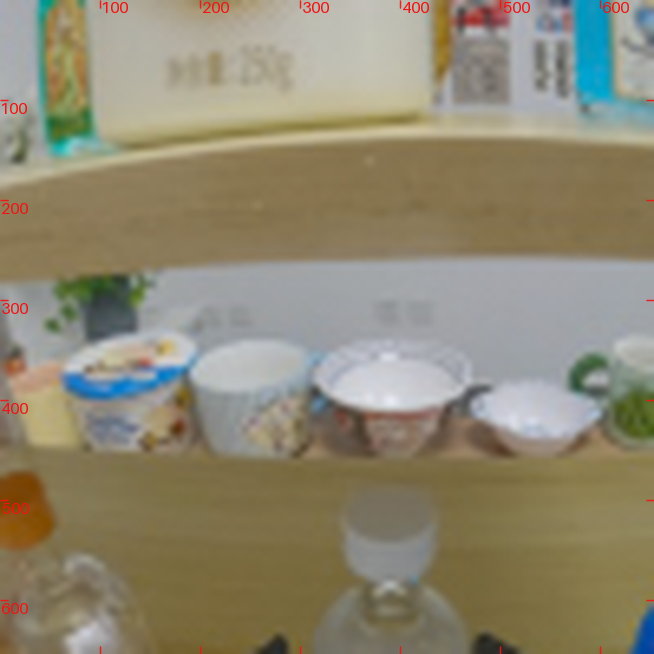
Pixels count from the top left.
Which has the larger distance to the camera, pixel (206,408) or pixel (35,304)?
Pixel (35,304).
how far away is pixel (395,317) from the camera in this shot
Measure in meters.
Roughly 2.00 m.
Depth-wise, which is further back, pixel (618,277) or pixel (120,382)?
Pixel (618,277).
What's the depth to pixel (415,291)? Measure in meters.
Roughly 1.95 m.
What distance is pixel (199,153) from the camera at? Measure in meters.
Roughly 0.05 m.
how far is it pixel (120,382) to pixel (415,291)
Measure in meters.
Roughly 1.53 m.
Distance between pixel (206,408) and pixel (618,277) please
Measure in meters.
Roughly 1.74 m.
